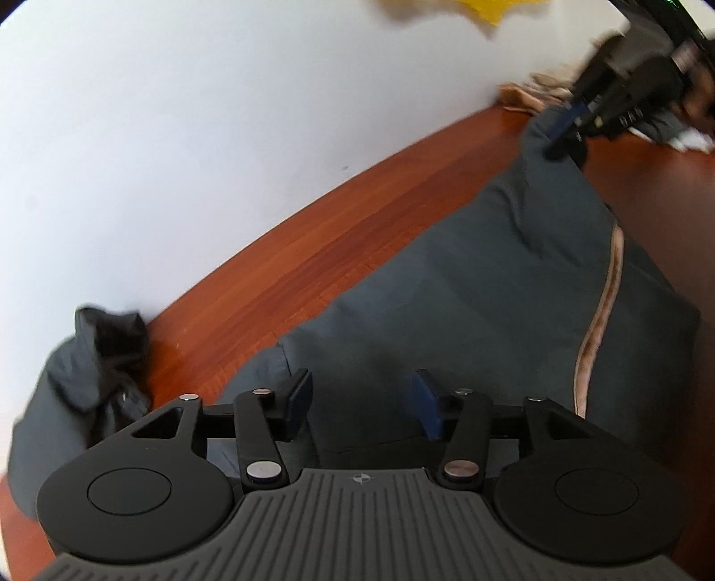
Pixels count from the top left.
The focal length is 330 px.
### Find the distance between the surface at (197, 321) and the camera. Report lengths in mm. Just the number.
387

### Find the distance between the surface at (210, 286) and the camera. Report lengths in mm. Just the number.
424

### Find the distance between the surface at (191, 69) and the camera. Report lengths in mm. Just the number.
284

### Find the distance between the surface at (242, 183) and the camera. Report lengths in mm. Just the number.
407

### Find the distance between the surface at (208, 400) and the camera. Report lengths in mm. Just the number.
307

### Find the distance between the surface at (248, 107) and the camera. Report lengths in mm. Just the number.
356

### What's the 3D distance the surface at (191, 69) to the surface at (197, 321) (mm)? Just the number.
317

